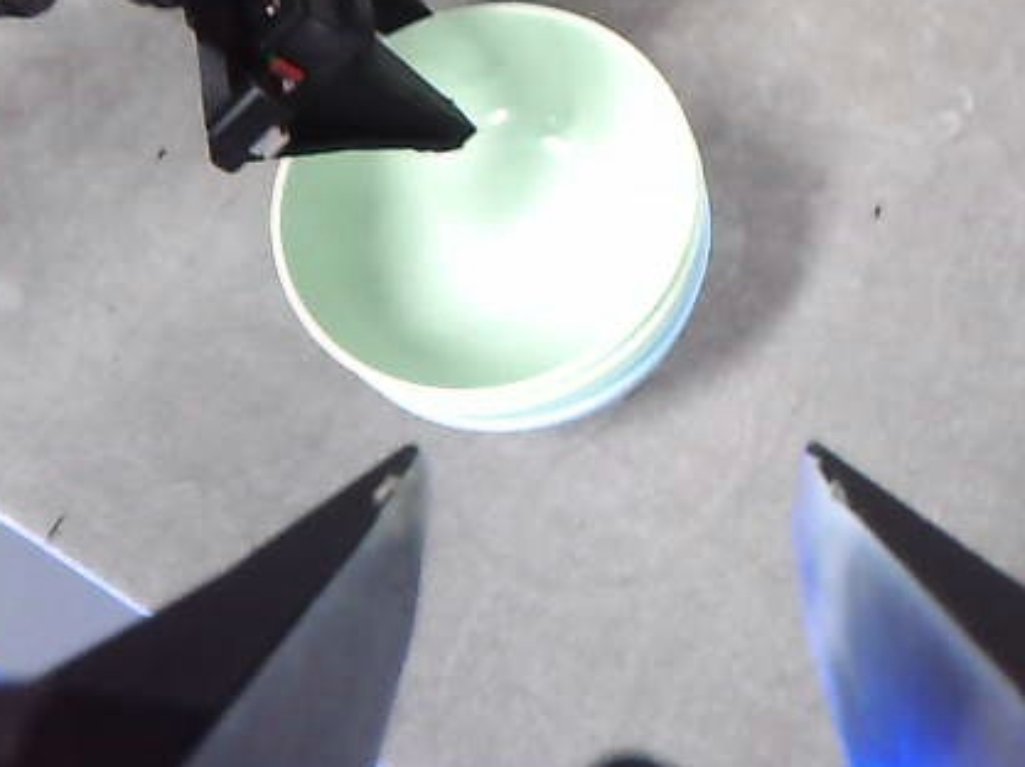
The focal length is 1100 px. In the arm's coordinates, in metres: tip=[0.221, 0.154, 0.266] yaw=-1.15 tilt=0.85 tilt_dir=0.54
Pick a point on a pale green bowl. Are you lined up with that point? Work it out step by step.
Pale green bowl: pixel (473, 276)
Spot straight below the gripper: (705, 694)
Offset right in the picture: about -0.078 m
Offset up in the picture: about 0.138 m
Picture right, in the arm's axes = (cos(yaw), sin(yaw)) = (cos(-1.15), sin(-1.15)) = (0.408, -0.913)
Picture up, in the arm's axes = (-sin(yaw), cos(yaw)) = (0.913, 0.408)
Move = offset right * picture right + offset up * picture up = -0.078 * (0.408, -0.913) + 0.138 * (0.913, 0.408) = (0.094, 0.128) m
Target = tip + move = (0.221, 0.154) + (0.094, 0.128) = (0.315, 0.282) m
Length of the move = sqrt(0.094^2 + 0.128^2) = 0.159 m
Lined up (within 0.02 m)? 0.159 >= 0.02, so no
